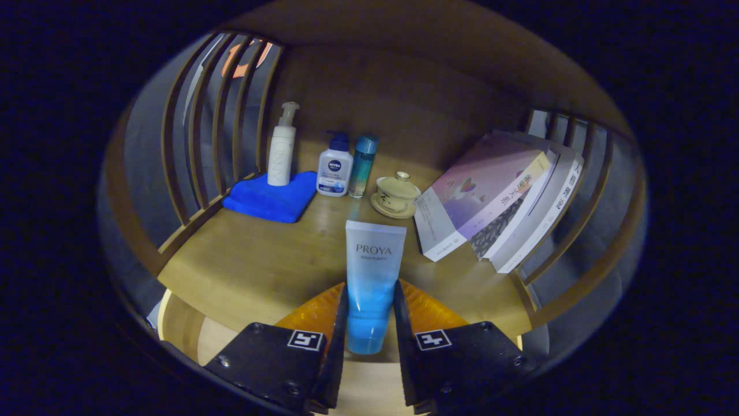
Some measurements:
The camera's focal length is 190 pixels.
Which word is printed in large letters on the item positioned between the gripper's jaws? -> PROYA
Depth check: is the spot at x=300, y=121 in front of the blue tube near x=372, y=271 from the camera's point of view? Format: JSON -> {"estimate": false}
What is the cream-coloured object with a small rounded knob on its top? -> It is a lidded cup resting on a saucer.
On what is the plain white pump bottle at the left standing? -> A folded blue cloth
